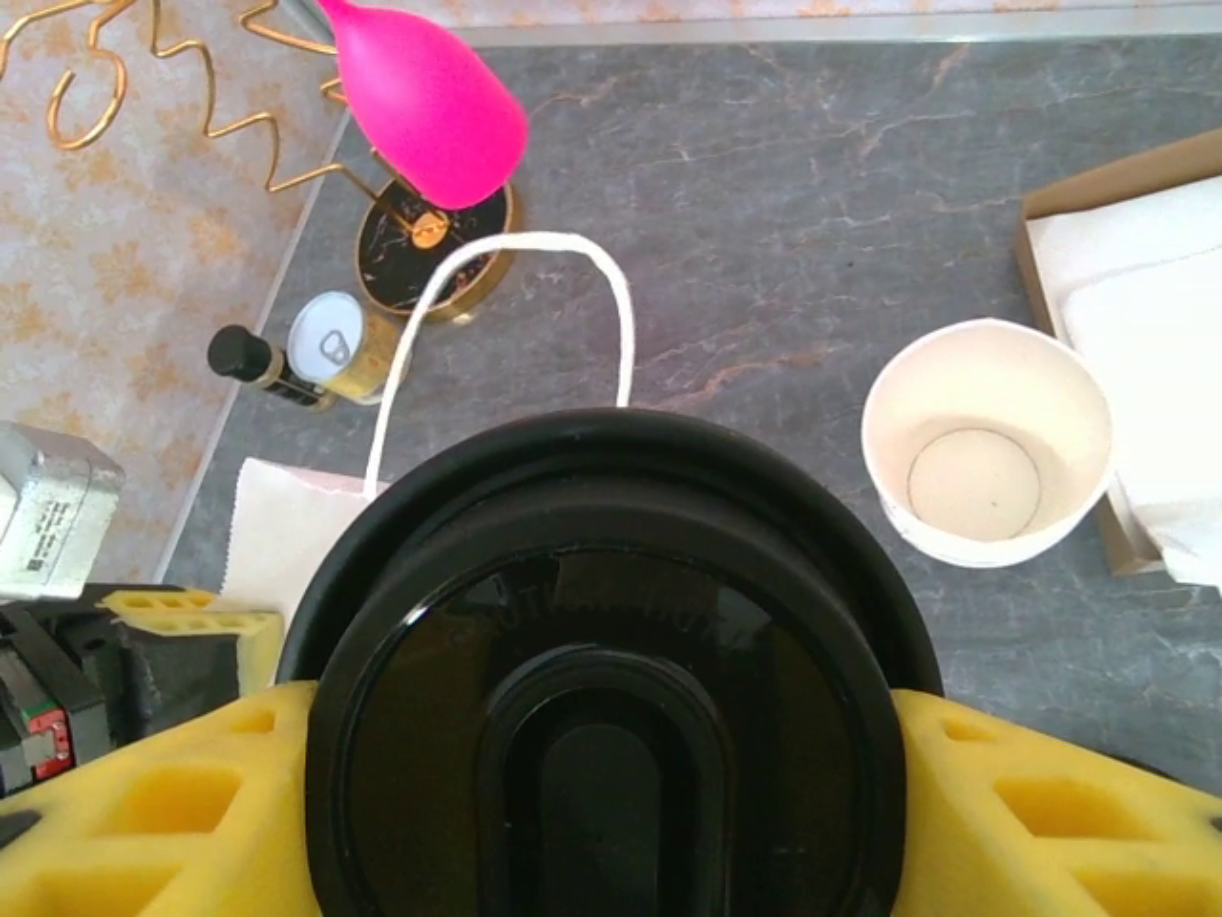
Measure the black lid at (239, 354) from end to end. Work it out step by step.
Real span ~ 4.5 cm
Opposite edges: (211, 341), (266, 368)
Apparent span = sqrt((266 - 211)**2 + (368 - 341)**2) = 61 px
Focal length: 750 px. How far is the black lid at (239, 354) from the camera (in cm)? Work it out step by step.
Depth = focal length * real span / apparent span = 750 * 4.5 / 61 = 55.3 cm
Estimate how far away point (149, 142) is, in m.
0.649
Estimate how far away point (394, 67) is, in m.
0.382
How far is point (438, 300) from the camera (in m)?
0.606
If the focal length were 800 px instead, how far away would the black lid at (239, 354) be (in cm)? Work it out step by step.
Depth = focal length * real span / apparent span = 800 * 4.5 / 61 = 59.0 cm
